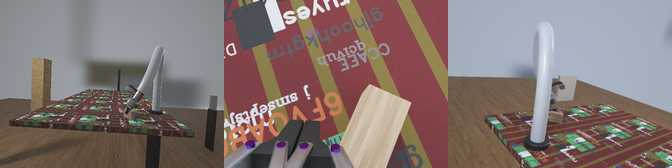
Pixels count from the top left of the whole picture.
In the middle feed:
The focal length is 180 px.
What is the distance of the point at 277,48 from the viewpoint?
166 mm

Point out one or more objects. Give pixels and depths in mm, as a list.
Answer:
- block (374, 128): 109 mm

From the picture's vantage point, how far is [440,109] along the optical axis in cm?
15.1

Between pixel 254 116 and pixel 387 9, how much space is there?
0.151m

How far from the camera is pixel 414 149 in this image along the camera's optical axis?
14.6 centimetres

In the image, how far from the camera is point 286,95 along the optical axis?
0.515 ft

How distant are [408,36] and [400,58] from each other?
23mm

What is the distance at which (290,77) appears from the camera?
0.160m

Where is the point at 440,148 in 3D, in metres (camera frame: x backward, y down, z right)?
(-0.146, 0.051, 0.083)

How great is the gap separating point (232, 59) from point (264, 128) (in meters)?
0.069

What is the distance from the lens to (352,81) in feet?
0.518

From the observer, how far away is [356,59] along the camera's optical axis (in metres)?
0.162

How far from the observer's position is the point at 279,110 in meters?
0.155

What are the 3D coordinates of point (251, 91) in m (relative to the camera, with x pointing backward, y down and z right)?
(-0.158, 0.007, -0.073)

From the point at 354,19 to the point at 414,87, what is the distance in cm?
8.0
